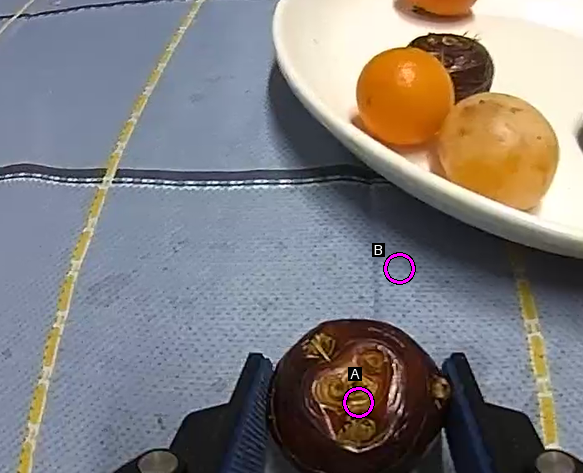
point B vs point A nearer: point A
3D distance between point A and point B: 71 mm
